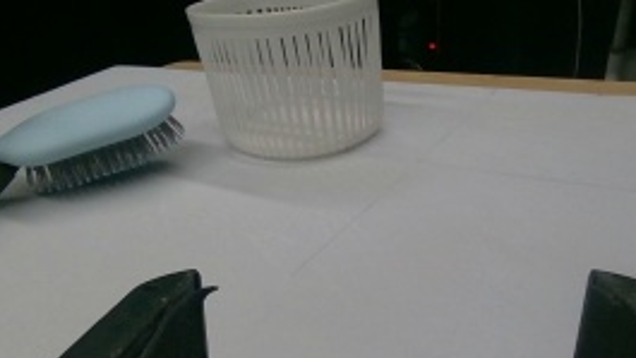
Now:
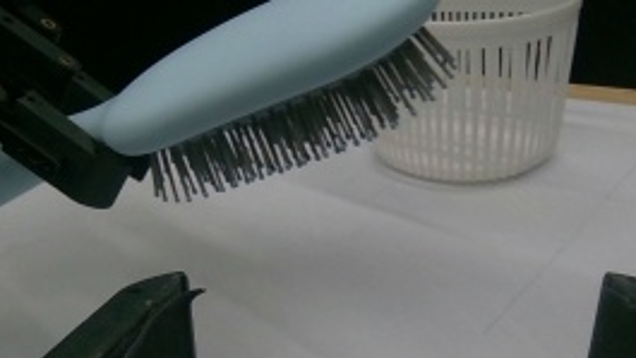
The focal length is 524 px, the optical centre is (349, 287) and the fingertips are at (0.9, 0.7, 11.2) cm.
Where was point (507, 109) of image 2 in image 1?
[335, 92]
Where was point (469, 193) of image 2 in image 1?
[304, 167]
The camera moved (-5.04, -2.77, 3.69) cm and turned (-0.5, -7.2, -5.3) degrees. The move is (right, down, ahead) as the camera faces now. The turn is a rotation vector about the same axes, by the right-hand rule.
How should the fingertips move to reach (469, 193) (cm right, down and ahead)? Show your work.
In image 1: (304, 167)
Lens distortion: small
With the camera's turn undone = (304, 167) rotated by (0.5, 7.2, 5.3) degrees = (381, 162)
Shift in x = 381 - 469 = -88 px
Pixels from centre = 381 - 349 = 32 px
Depth = (focal length * move right - pixels from centre * move ahead) / shift = (524 * (-5.04) - 32 * 3.69) / (-88) = (-2640.96 - 118.08) / (-88) = -2759.04 / (-88) = 31.4 cm
Right of the camera = (x - centre x) * depth / focal length = (469 - 349) * 31.4 / 524 = 7.2 cm
Down from the camera = (y - centre y) * depth / focal length = (193 - 287) * 31.4 / 524 = -5.6 cm
Offset = (right, down, depth) - fingertips = (7.2, -5.6, 31.4) - (0.9, 0.7, 11.2) = (6.3, -6.3, 20.2) cm
Would closing now pinch that exact spot? no
